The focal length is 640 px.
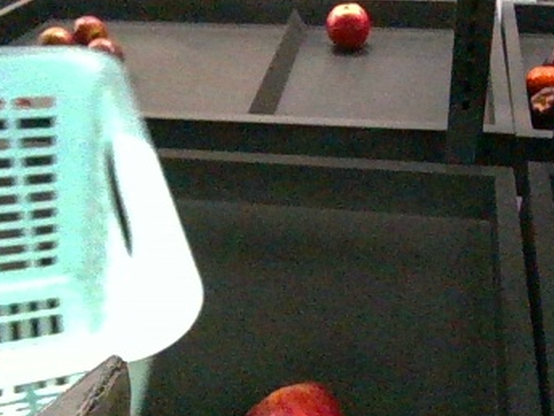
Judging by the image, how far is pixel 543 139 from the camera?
883 mm

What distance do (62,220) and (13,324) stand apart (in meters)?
0.090

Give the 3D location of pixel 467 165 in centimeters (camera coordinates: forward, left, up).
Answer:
(84.6, -25.7, 5.8)

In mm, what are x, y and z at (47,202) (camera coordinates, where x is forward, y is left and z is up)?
(506, 173, 4)

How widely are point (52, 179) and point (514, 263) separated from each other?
0.471 m

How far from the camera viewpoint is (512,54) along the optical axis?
4.054 ft

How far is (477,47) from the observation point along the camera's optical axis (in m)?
0.808

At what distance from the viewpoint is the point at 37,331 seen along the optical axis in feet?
1.703

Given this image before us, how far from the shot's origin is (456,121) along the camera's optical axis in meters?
0.868

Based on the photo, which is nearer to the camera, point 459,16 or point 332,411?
point 332,411

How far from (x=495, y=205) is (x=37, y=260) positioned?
0.523m

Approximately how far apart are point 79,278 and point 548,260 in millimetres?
473

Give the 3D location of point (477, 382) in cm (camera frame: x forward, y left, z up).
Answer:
(59.8, -19.4, -16.9)

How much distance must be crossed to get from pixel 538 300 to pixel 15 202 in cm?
48.7

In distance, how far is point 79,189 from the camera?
50.6 cm

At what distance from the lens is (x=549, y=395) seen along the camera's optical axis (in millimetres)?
509

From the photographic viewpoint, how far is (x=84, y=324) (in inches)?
20.68

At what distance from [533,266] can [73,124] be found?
490 millimetres

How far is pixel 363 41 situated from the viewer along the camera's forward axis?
147.6 cm
